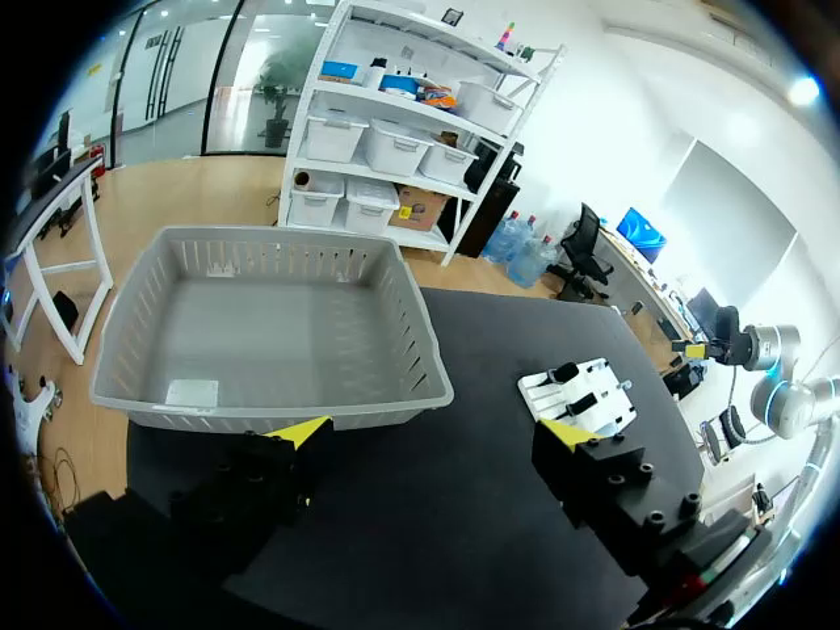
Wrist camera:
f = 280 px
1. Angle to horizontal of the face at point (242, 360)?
3 deg
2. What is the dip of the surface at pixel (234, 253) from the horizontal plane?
73 deg
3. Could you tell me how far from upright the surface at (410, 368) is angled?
6 deg
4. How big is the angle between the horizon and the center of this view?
41 deg
